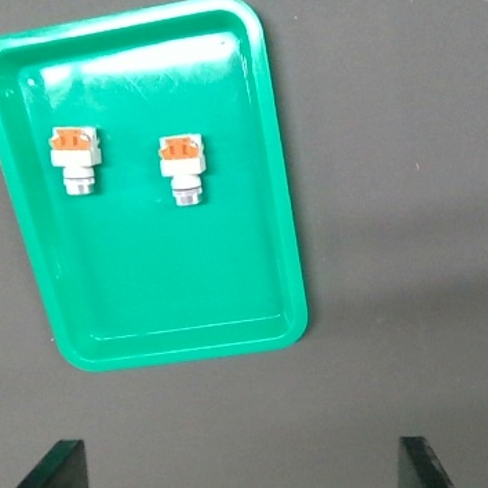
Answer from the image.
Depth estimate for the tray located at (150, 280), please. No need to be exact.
It's roughly 56 centimetres from the lens.
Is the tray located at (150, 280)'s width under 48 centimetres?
yes
